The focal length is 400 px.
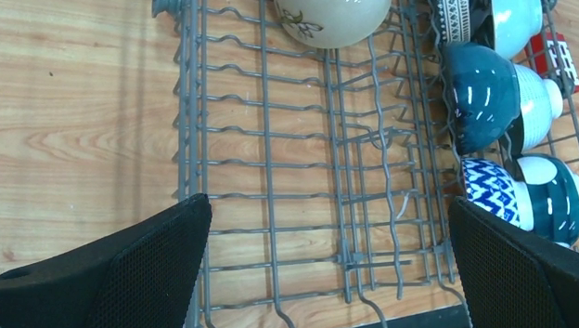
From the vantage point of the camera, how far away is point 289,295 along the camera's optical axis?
0.350 meters

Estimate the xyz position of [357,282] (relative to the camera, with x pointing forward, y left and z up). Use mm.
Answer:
(375, -65, -112)

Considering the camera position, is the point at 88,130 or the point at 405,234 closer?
the point at 88,130

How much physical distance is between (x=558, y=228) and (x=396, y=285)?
0.170 meters

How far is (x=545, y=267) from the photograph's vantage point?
78 mm

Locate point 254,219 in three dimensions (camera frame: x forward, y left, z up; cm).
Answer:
(35.4, 2.9, -4.8)

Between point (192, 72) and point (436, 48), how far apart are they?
0.905 feet

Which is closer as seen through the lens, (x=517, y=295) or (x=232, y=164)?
(x=517, y=295)

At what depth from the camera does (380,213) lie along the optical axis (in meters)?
0.409

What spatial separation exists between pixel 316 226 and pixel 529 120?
0.257 metres

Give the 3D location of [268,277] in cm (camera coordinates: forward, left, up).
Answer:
(34.8, 1.7, -9.6)

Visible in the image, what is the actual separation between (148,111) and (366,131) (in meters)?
0.215

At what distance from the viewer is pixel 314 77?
1.359ft

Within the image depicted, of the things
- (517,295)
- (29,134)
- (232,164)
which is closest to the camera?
(517,295)

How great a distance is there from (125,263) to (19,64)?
0.949 feet

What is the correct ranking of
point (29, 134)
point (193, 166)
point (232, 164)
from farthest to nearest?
point (232, 164), point (29, 134), point (193, 166)

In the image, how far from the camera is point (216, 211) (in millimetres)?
343

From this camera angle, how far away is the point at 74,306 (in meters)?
0.076

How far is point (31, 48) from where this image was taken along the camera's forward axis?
31.8 cm

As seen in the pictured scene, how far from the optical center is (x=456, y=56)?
1.215ft

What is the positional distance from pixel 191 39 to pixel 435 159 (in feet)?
1.012

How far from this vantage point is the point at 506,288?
9.5cm
